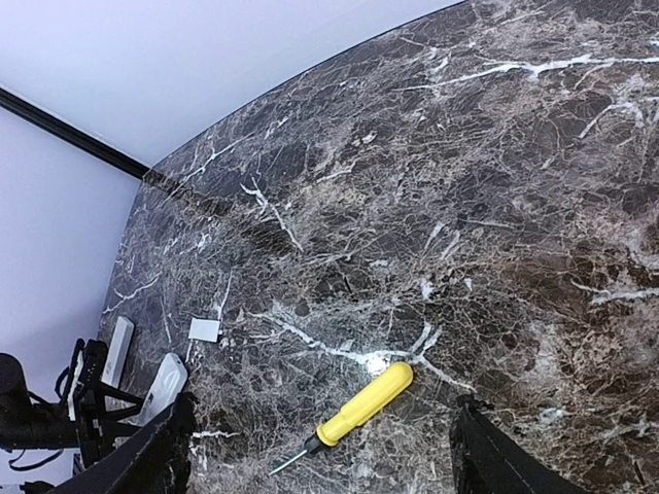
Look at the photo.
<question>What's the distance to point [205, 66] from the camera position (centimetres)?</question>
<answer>49.9 centimetres</answer>
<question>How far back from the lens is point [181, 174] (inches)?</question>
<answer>23.9 inches</answer>
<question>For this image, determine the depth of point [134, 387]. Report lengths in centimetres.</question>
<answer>46.0 centimetres</answer>
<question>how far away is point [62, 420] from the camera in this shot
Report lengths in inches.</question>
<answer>11.5 inches</answer>
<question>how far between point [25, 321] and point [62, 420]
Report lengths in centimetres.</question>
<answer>42.2 centimetres</answer>
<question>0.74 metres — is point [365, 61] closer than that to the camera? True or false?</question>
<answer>true</answer>
